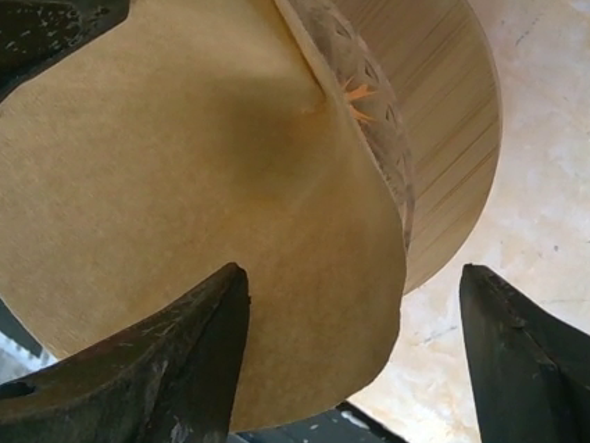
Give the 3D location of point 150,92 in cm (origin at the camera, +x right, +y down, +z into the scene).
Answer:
(-3.5, -3.2, 15.4)

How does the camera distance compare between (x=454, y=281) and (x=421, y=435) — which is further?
(x=421, y=435)

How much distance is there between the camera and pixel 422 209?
164 millimetres

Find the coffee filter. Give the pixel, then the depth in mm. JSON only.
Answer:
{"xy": [185, 159], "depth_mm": 168}

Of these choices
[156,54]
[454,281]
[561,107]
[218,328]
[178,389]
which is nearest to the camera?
[178,389]

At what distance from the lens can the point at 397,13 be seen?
5.86 inches

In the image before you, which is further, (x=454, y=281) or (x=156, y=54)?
(x=454, y=281)

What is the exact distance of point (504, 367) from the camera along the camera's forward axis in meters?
0.101

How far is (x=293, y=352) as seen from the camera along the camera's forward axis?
0.465 ft

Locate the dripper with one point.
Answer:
(385, 145)

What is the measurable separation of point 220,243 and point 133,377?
8.8 centimetres

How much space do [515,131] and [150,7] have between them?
8.11 inches

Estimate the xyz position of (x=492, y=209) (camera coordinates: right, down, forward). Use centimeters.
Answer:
(10.2, -0.6, 30.0)

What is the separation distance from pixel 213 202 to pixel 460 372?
8.87 inches

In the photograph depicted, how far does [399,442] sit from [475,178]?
0.862 ft

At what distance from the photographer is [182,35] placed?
0.457 ft

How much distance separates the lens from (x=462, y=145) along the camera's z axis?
0.154m

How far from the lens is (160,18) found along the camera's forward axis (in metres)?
0.135

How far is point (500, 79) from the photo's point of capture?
0.277 m
